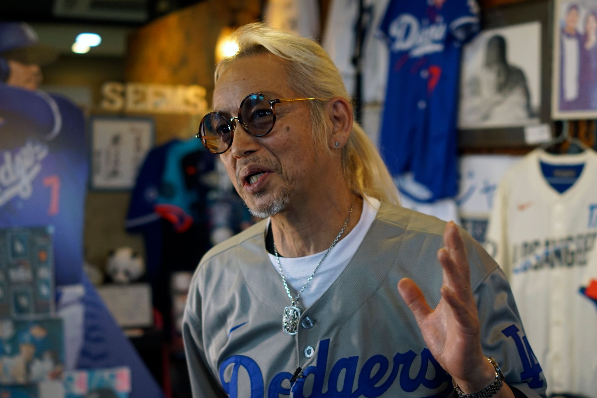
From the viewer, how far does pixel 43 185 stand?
139 inches

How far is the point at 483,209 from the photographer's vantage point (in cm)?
312

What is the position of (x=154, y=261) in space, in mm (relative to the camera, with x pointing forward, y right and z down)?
(3711, -708, 313)

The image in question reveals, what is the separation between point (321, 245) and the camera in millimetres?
1415

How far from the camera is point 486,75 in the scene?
3.05m

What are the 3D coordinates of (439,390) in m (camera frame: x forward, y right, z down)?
(1.29, 0.25, 0.34)

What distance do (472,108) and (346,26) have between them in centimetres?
96

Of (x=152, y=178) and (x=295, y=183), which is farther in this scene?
(x=152, y=178)

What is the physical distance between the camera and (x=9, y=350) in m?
3.40

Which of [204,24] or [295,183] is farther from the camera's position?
[204,24]

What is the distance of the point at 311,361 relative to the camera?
52.2 inches

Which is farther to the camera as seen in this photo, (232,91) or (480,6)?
(480,6)

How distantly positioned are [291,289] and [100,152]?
2461mm

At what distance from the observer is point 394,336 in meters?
1.31

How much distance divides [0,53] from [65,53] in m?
0.28

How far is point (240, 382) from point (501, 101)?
1986 millimetres

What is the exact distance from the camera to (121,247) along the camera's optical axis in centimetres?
366

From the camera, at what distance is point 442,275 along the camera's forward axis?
1.31m

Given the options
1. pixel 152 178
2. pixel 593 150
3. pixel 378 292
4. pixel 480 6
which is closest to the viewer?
pixel 378 292

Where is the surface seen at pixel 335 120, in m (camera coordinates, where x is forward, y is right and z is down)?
(1.46, 0.07, -0.15)

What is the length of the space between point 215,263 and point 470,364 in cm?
66

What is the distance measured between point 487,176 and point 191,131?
1.56 meters

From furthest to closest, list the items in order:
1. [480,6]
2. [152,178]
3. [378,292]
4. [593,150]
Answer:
[152,178] → [480,6] → [593,150] → [378,292]
